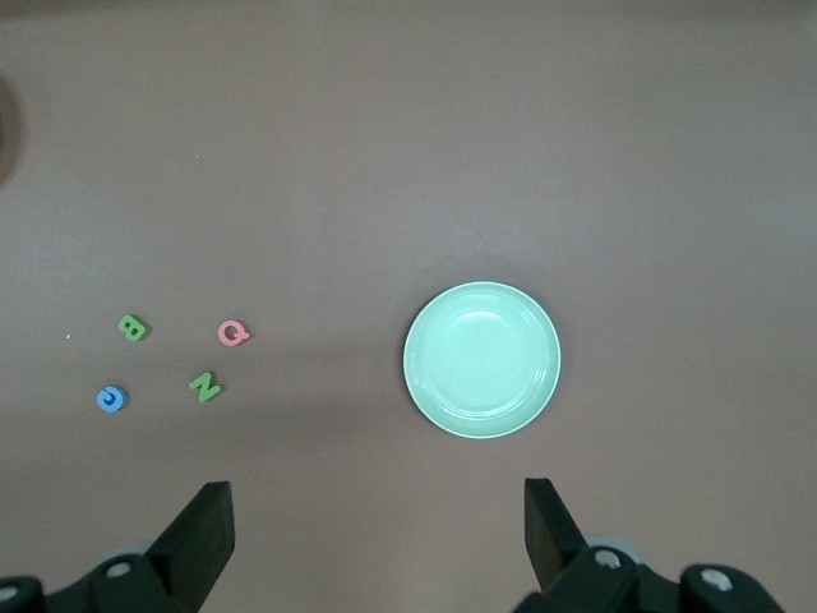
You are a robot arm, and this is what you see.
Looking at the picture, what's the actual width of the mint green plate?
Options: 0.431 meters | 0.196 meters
0.196 meters
